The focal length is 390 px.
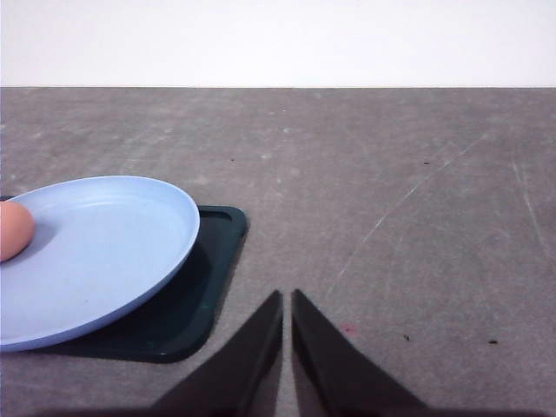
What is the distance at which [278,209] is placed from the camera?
0.380 metres

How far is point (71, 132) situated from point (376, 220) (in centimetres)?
45.0

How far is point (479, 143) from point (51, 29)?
0.727 metres

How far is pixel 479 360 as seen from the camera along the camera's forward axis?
23.7 centimetres

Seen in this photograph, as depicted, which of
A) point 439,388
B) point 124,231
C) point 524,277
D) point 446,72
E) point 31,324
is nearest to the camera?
point 439,388

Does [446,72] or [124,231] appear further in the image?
[446,72]

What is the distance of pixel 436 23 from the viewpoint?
629mm

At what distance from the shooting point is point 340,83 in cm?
69.7

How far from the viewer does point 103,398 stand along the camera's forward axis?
22.4 cm

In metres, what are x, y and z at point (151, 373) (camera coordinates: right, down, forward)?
(-0.080, 0.099, 0.237)

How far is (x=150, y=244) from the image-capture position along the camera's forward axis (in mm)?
328

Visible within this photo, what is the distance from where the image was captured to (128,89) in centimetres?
73.2

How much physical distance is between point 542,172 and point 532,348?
10.09 inches

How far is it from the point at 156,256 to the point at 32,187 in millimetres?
217

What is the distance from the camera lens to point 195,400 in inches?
2.62

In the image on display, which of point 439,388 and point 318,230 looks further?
point 318,230

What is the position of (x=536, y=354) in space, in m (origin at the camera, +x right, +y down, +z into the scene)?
(0.153, 0.089, 0.240)

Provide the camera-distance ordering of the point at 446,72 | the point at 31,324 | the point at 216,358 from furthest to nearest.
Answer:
the point at 446,72 > the point at 31,324 > the point at 216,358

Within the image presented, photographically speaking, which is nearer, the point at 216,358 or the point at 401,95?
the point at 216,358

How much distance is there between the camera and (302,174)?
0.441m

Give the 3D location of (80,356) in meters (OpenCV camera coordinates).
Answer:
(-0.129, 0.094, 0.248)

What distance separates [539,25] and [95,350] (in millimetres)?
735

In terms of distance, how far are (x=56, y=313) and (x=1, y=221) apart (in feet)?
0.304
